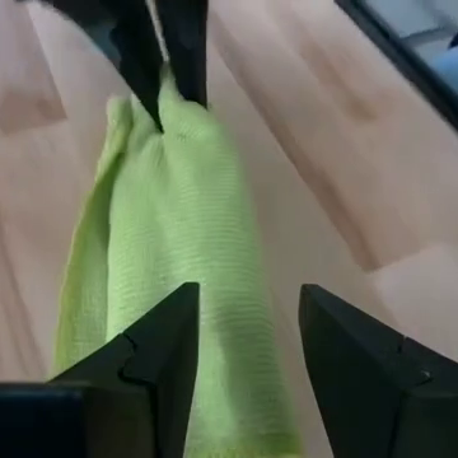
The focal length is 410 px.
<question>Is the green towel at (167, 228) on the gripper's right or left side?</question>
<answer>For the green towel at (167, 228), it's left.</answer>
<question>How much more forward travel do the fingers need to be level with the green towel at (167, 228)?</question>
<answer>About 47 mm along the axis.</answer>
